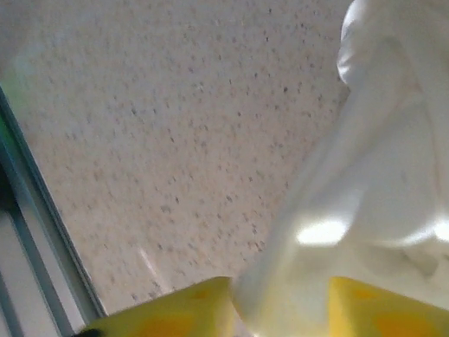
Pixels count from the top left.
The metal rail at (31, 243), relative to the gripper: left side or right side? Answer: left
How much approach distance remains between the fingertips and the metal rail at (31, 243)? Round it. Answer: 13 centimeters
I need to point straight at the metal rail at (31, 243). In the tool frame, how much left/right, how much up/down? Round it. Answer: 18 centimeters to the left, then 9 centimeters down
